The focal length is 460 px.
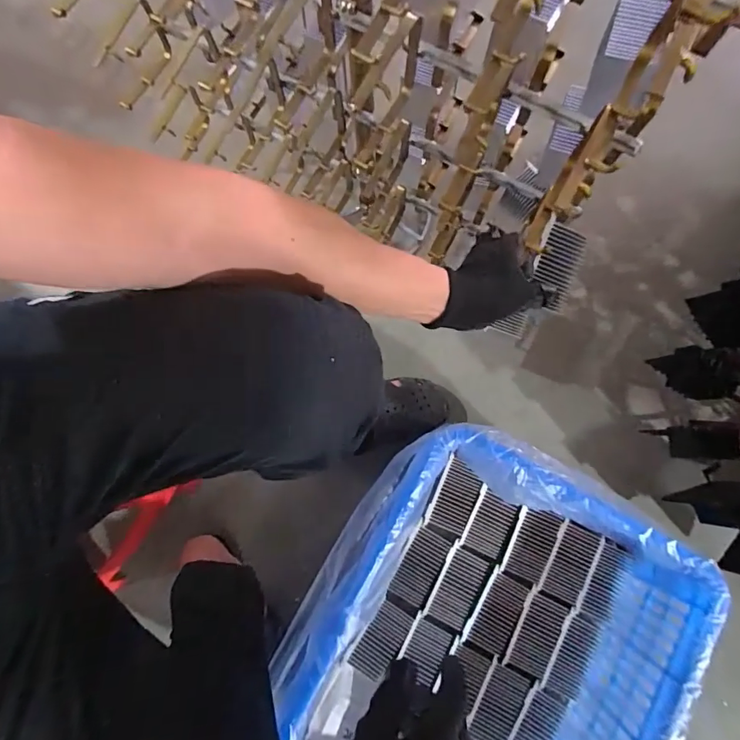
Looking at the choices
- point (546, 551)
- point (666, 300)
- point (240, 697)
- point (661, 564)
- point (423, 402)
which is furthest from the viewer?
point (666, 300)

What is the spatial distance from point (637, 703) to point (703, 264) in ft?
2.358

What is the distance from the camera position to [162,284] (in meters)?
0.310

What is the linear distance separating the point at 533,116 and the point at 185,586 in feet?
2.558

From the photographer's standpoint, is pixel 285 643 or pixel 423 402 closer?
pixel 285 643

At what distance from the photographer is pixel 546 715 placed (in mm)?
572

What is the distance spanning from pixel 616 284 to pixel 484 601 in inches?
23.29

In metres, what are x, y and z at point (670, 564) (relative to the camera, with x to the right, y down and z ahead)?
(0.331, 0.214, 0.503)

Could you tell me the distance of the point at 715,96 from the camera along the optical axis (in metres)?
0.813

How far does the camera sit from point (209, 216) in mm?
289

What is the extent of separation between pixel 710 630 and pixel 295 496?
0.582 m

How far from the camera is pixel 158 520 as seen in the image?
75.2 centimetres

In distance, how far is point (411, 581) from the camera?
23.84 inches

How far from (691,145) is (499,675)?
92.6 centimetres

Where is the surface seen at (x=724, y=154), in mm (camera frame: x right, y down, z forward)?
(645, -393, 830)

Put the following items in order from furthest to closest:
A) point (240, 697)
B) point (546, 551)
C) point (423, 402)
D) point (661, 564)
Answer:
point (423, 402) → point (546, 551) → point (661, 564) → point (240, 697)

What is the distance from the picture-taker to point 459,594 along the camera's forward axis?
1.983ft

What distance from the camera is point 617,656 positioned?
56.2 centimetres

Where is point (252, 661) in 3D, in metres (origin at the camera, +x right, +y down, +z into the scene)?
(-0.128, 0.320, 0.500)

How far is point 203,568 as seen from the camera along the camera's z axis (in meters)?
0.633

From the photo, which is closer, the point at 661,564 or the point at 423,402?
the point at 661,564

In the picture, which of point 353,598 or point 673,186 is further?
point 673,186

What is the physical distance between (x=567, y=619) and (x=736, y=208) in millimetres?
779
